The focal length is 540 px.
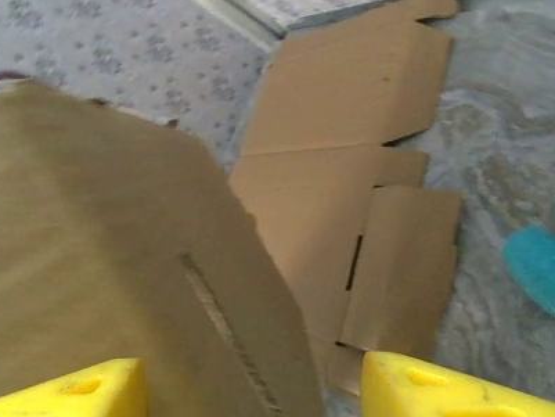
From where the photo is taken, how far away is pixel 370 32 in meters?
0.680

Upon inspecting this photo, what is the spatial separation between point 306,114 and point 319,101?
24mm

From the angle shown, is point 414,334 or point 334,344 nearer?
point 414,334

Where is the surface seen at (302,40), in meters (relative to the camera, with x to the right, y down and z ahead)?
(0.037, -0.252, 0.803)

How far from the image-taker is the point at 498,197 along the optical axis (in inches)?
18.70

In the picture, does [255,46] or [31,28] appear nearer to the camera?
[31,28]

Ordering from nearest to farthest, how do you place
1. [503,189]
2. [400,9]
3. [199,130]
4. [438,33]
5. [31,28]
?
1. [503,189]
2. [438,33]
3. [400,9]
4. [31,28]
5. [199,130]

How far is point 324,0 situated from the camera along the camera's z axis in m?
0.764

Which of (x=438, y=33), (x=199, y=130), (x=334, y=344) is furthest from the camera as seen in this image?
(x=199, y=130)

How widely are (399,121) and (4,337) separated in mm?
533

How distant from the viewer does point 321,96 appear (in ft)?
2.315

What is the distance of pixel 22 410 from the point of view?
72mm

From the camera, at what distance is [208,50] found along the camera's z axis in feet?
2.890

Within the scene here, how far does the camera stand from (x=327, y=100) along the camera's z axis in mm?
690

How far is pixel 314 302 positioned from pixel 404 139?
199 millimetres

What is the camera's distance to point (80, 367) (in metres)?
0.096

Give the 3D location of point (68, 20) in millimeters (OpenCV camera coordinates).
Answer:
(-303, -273, 751)

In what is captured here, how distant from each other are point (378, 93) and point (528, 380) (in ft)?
1.113

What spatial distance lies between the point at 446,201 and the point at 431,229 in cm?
2.9

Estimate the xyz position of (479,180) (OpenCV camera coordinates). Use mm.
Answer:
(182, -26, 496)

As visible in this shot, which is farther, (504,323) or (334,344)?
(334,344)

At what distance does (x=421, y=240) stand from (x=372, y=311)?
0.262 feet

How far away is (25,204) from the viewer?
96mm
